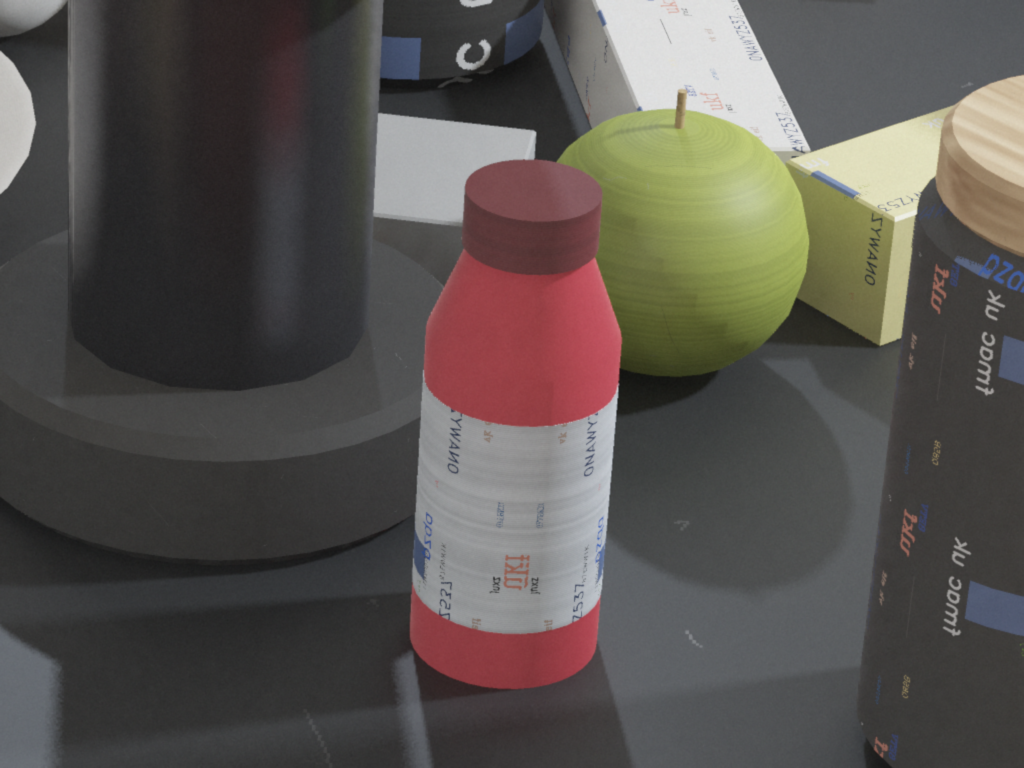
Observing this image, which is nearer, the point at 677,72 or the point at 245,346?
the point at 245,346

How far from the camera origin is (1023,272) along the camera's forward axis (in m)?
0.779

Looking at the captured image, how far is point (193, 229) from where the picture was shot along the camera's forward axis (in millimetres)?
897

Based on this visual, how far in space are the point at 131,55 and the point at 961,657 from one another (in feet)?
0.765

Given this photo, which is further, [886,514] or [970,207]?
[886,514]

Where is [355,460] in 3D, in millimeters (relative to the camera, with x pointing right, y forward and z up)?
(-37, 909, -18)

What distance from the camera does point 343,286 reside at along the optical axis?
0.923 meters

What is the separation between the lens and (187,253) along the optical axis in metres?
0.900

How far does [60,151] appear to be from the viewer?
110.2 centimetres

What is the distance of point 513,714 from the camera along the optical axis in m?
0.869

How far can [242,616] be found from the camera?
2.943ft

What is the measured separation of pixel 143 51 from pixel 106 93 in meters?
0.017

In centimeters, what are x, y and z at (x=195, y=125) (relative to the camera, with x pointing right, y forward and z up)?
(-7.2, 88.4, 5.9)

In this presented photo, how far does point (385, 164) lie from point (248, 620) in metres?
0.196

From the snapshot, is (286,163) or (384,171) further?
(384,171)

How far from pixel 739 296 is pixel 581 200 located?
0.476 ft

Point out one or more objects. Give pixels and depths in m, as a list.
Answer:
- bottle [516,435]: 0.844 m

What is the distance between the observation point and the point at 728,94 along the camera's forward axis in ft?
3.528
